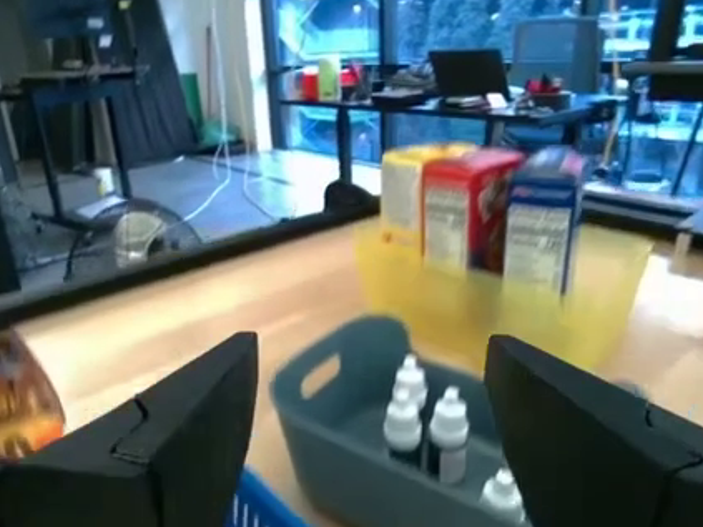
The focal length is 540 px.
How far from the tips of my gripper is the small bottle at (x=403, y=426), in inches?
6.2 inches.

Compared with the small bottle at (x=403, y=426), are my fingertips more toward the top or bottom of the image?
Top.

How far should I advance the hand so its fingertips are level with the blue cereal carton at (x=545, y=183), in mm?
231 millimeters.

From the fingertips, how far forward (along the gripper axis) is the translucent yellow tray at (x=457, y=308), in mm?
239 millimeters.

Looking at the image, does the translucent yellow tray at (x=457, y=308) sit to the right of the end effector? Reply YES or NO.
YES.

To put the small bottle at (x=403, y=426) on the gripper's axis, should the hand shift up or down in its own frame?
Down.

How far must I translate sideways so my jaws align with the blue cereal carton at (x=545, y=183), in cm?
Right: 12.8 centimeters.

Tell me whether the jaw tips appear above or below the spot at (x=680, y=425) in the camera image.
Above.

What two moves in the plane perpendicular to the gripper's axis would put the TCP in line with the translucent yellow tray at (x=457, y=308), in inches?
Right: 3.3 inches, down: 3.9 inches.

